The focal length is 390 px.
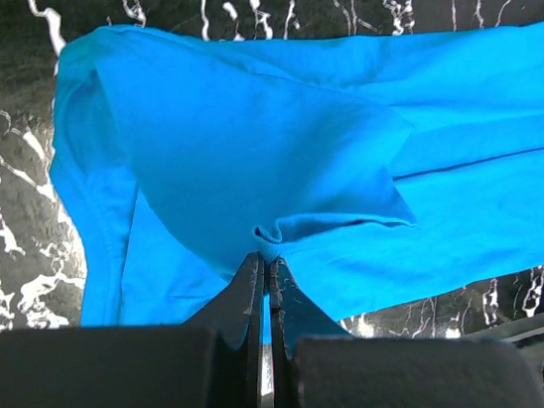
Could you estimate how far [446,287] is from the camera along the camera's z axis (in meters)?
0.380

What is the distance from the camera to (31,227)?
0.852 feet

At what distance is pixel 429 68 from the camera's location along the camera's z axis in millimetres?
307

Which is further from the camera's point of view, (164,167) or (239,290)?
(164,167)

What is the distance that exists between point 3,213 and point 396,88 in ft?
0.966

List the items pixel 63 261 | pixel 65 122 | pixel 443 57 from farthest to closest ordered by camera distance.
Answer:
pixel 443 57 > pixel 63 261 > pixel 65 122

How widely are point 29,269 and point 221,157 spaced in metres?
0.156

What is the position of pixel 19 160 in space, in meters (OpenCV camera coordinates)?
(-0.162, -0.028, 0.247)

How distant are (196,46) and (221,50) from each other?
1.7 cm

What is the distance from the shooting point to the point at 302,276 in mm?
328

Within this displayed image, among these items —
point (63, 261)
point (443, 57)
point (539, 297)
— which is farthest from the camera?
point (539, 297)

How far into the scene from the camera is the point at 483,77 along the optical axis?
0.329m

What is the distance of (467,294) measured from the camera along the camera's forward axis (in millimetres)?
404

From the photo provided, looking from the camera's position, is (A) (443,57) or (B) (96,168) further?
(A) (443,57)

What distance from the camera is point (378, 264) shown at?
13.75 inches

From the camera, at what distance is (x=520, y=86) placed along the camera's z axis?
34.0 centimetres

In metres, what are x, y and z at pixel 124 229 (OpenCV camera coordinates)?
(-0.104, 0.018, 0.273)

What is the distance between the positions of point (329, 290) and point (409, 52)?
20.6cm

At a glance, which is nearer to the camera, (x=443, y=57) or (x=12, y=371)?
(x=12, y=371)

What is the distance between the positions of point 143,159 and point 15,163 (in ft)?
0.277

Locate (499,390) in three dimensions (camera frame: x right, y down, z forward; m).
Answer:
(0.018, 0.015, 0.030)

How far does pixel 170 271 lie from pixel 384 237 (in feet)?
0.609

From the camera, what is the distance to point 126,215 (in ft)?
0.886
